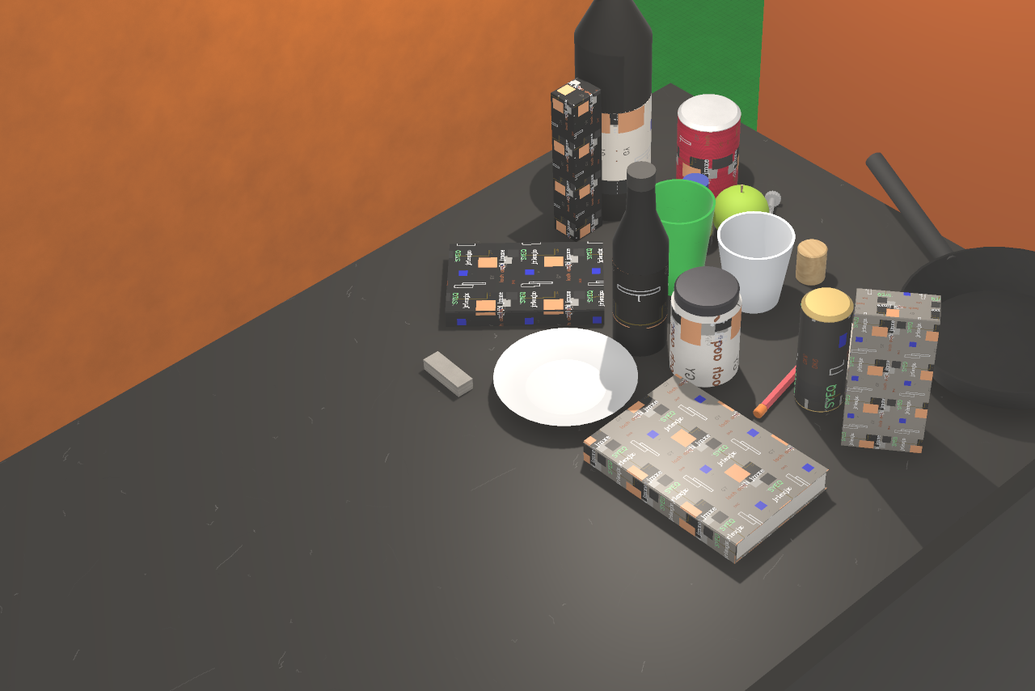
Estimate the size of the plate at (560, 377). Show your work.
Actual size ≈ 15.4 cm
Opposite edges: (493, 377), (637, 377)
Size in the image = 637 - 493 = 144 px
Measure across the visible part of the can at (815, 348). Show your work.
Actual size ≈ 5.3 cm
Opposite edges: (797, 347), (848, 352)
Size in the image = sqrt((848 - 797)^2 + (352 - 347)^2) = 51 px
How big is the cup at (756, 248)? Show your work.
Actual size ≈ 11.3 cm
Opposite edges: (756, 211), (756, 312)
Size in the image = 312 - 211 = 101 px
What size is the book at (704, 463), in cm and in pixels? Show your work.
Actual size ≈ 20.9 cm
Opposite edges: (626, 410), (787, 520)
Size in the image = sqrt((787 - 626)^2 + (520 - 410)^2) = 195 px
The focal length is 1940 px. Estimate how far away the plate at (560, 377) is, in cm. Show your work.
Depth = focal length * actual size / size in the image = 1940 * 15.4 / 144 = 207.5 cm
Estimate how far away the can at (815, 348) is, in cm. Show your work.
Depth = focal length * actual size / size in the image = 1940 * 5.3 / 51 = 201.6 cm
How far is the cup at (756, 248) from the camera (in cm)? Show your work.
Depth = focal length * actual size / size in the image = 1940 * 11.3 / 101 = 217.0 cm
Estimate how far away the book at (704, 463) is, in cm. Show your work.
Depth = focal length * actual size / size in the image = 1940 * 20.9 / 195 = 207.9 cm
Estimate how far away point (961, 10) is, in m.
2.329
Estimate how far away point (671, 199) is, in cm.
218.5
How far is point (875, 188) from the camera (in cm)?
259.6
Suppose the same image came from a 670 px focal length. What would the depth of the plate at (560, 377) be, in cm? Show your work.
Depth = focal length * actual size / size in the image = 670 * 15.4 / 144 = 71.7 cm
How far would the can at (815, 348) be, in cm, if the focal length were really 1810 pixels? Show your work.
Depth = focal length * actual size / size in the image = 1810 * 5.3 / 51 = 188.1 cm
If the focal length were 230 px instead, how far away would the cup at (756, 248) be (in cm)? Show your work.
Depth = focal length * actual size / size in the image = 230 * 11.3 / 101 = 25.7 cm
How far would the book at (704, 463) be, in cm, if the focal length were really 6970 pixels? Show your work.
Depth = focal length * actual size / size in the image = 6970 * 20.9 / 195 = 747.0 cm
